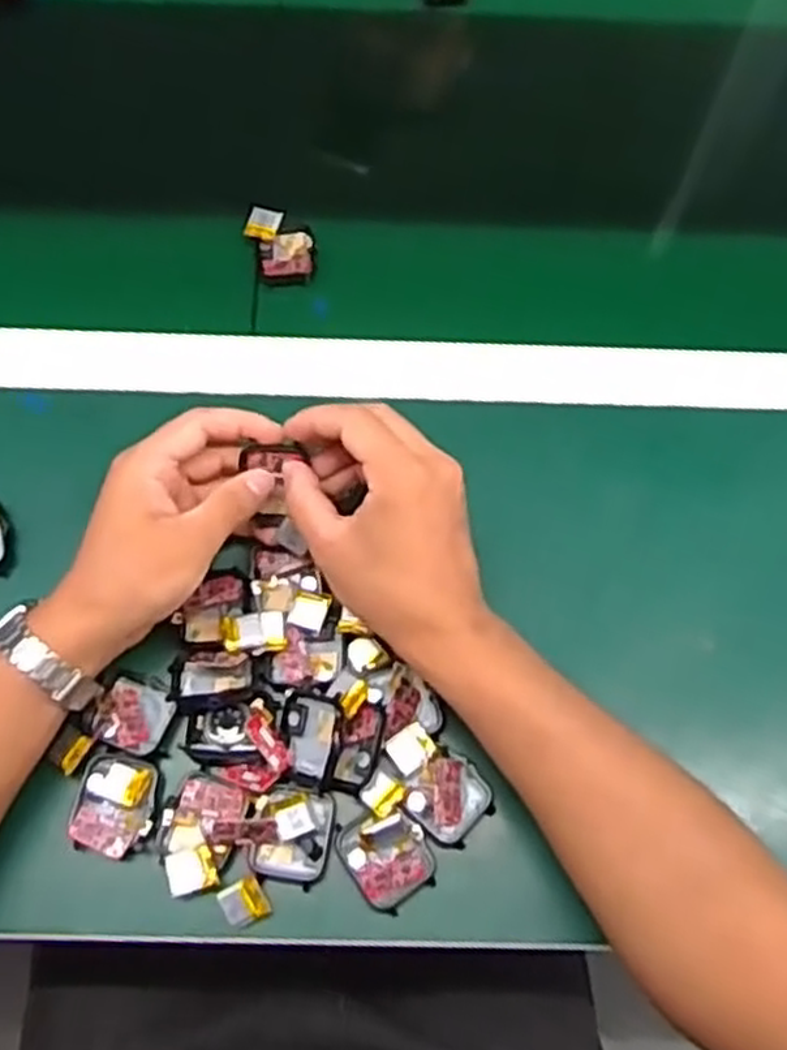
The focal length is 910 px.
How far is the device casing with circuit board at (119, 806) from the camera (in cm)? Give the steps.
Opposite edges: (131, 757), (101, 855)
Physical size ~ 5.0 cm
Size in the image = sqrt((131 - 101)**2 + (855 - 757)**2) = 102 px
Distance from the camera = focal length * physical size / size in the image = 910 * 5.0 / 102 = 44.6 cm
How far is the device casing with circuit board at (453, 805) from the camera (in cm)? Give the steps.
Opposite edges: (416, 821), (475, 766)
Physical size ~ 4.0 cm
Size in the image = sqrt((475 - 416)**2 + (821 - 766)**2) = 81 px
Distance from the camera = focal length * physical size / size in the image = 910 * 4.0 / 81 = 44.9 cm
